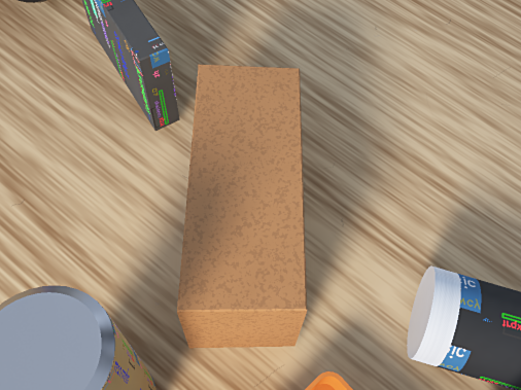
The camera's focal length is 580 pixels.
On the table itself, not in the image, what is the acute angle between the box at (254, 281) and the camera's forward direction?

2 degrees

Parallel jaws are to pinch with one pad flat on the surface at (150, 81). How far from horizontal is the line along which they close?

0 degrees

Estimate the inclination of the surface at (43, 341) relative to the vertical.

90 degrees

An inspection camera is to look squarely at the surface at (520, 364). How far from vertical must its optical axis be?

46 degrees

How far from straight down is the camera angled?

26 degrees

